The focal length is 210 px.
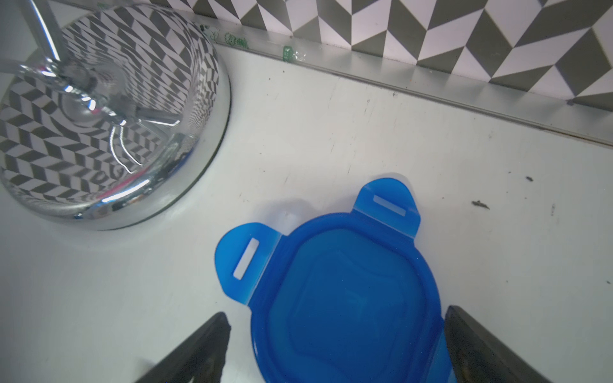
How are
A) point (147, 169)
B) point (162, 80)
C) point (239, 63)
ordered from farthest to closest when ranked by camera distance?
point (239, 63), point (162, 80), point (147, 169)

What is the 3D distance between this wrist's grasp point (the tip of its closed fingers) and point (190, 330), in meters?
0.079

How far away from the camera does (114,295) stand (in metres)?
0.128

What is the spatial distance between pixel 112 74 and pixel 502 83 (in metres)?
0.265

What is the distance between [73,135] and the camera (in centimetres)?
13.3

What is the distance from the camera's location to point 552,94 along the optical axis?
148 millimetres

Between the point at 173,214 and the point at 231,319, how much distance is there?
7.4 centimetres

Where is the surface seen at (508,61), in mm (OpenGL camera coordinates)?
(126, 88, -145)

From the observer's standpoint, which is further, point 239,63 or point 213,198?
point 239,63

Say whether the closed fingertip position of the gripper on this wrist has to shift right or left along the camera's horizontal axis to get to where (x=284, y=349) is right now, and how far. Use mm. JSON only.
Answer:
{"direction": "left", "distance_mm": 18}

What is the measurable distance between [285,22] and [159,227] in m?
0.170

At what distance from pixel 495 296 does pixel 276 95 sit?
0.177 m

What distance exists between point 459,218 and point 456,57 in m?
0.111

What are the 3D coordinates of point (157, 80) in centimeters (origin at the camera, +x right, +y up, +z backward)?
(-11.2, 7.6, -14.5)

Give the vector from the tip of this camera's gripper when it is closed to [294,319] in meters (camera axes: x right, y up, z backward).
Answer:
(-0.014, -0.002, -0.007)

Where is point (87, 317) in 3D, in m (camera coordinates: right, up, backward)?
(-0.140, -0.064, -0.126)

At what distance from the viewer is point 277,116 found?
15.4cm

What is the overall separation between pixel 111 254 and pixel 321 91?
0.567ft

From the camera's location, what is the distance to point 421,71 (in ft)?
0.527

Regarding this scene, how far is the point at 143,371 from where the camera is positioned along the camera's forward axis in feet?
0.377

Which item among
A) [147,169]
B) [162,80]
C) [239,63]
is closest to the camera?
[147,169]

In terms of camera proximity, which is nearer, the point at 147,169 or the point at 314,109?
the point at 147,169

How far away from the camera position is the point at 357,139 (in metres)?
0.143

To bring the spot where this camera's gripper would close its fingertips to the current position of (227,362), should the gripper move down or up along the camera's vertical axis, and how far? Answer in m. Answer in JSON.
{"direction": "down", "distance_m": 0.027}

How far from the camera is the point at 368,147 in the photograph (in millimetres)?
141

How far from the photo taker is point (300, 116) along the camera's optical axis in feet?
0.500

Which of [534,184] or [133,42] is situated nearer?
[534,184]
